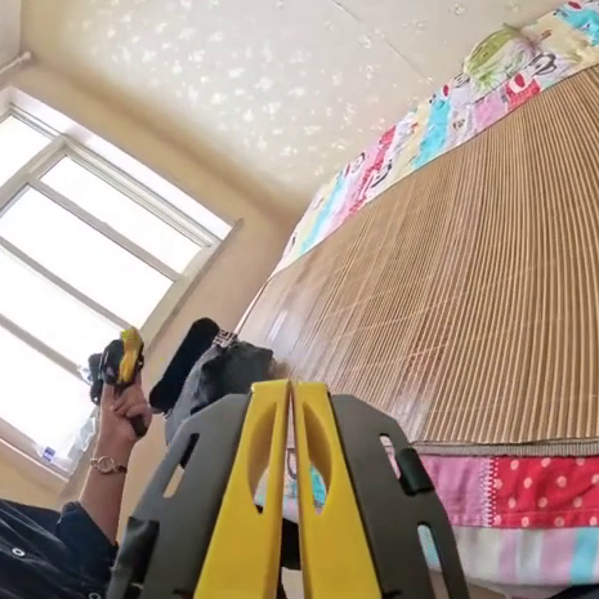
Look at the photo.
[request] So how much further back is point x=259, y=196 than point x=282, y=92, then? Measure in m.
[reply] 0.81
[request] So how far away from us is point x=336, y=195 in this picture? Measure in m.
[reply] 2.33
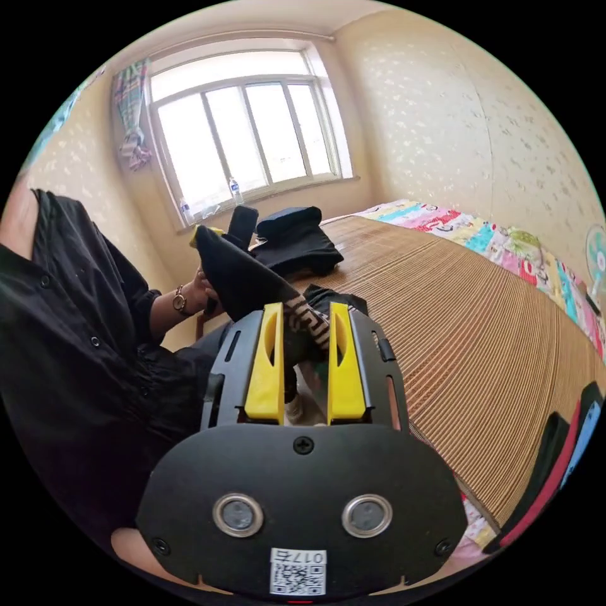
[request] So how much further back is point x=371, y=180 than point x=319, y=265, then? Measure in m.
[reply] 1.32
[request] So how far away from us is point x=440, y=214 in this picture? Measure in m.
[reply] 1.32
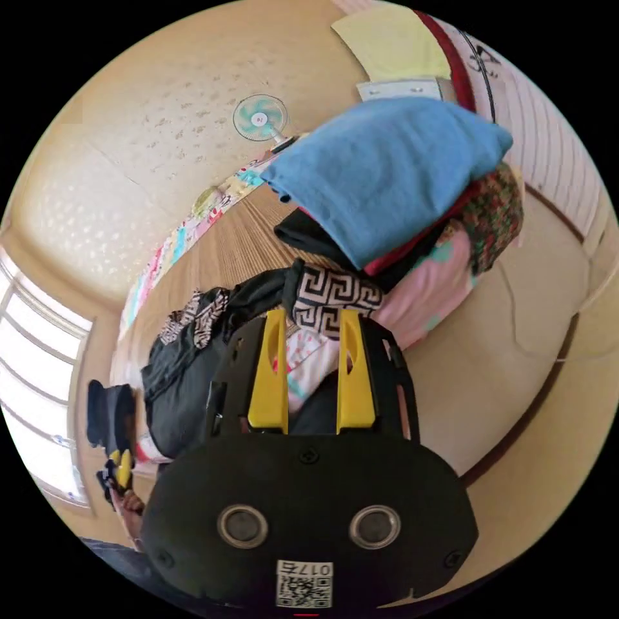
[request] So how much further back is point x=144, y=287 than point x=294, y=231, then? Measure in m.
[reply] 0.95
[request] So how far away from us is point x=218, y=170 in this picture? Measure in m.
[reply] 1.44
